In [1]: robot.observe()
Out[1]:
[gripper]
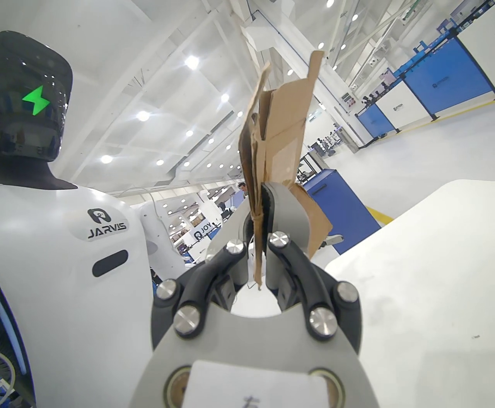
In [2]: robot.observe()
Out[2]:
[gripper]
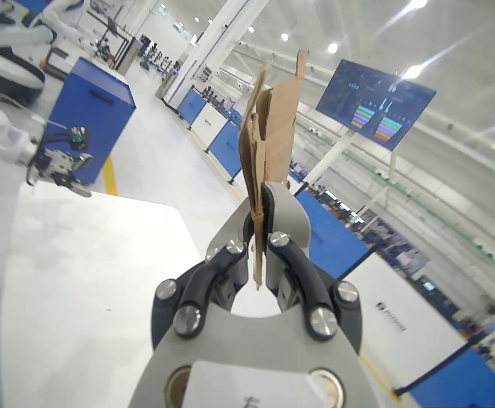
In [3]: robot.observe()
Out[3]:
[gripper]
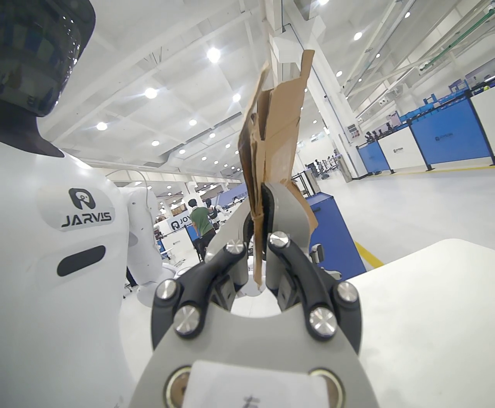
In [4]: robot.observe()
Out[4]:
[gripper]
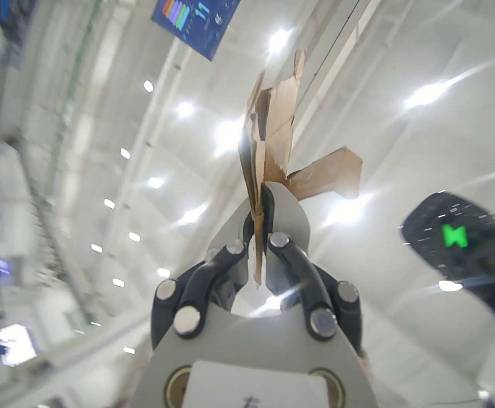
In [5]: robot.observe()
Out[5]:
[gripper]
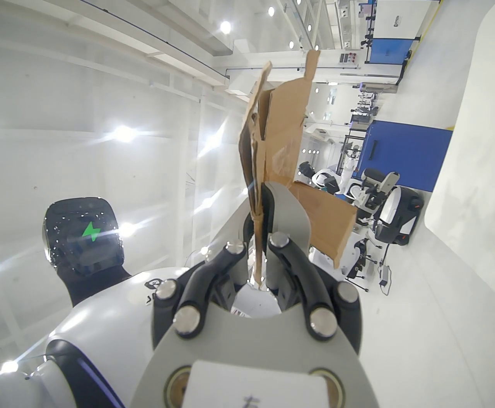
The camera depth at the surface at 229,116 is 21 feet.
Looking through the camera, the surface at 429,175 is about 4 feet away.
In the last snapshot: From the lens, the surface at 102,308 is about 1 foot away.
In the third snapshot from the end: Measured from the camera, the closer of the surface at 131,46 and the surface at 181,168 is the surface at 131,46.
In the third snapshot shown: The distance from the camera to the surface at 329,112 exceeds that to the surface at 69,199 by 15 feet.
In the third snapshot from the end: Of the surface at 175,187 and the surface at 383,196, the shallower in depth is the surface at 383,196.
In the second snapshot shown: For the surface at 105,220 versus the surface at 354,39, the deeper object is the surface at 354,39.
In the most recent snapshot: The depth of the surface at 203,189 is 21 feet.
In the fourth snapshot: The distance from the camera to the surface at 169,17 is 7 feet.
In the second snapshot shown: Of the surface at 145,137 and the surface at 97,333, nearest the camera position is the surface at 97,333.
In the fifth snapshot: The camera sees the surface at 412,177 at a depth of 4 feet.
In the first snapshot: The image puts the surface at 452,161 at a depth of 7 feet.
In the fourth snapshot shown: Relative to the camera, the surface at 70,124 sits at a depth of 17 feet.
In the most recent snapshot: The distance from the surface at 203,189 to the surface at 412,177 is 19 feet.
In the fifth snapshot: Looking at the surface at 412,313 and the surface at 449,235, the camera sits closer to the surface at 449,235.
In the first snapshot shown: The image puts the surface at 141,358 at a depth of 1 foot.
